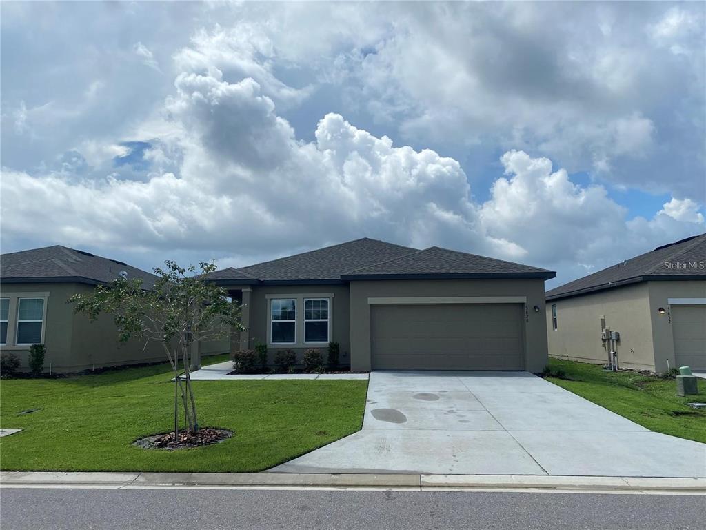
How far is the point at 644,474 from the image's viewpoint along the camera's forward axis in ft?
21.6

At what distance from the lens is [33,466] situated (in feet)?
22.9

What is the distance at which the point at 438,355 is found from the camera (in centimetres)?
1617

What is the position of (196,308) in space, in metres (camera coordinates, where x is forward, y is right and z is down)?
(9.03, -2.76, 0.76)

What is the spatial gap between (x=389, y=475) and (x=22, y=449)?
5670 mm

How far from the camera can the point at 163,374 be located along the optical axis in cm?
1767

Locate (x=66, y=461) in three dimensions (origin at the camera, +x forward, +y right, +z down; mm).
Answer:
(7113, -3984, 2728)

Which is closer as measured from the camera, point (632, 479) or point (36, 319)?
point (632, 479)

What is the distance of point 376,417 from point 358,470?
125 inches

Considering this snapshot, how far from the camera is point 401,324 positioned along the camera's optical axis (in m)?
16.4

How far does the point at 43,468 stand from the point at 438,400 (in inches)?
298

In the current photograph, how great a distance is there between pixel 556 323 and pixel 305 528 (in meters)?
23.8

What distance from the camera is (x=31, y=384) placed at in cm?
1542

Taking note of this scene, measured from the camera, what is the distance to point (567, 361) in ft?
74.7

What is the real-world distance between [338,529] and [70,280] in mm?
16079

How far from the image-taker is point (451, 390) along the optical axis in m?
12.6

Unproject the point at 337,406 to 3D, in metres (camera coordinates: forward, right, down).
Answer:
(10.73, -0.33, 2.96)

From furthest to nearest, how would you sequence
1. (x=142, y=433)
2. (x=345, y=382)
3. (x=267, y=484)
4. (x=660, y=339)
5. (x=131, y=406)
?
(x=660, y=339) → (x=345, y=382) → (x=131, y=406) → (x=142, y=433) → (x=267, y=484)

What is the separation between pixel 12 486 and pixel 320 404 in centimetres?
580

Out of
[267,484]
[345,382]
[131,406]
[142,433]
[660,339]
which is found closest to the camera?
[267,484]

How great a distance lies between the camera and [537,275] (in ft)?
52.2

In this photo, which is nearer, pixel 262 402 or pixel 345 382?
pixel 262 402

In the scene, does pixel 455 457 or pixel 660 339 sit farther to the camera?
pixel 660 339
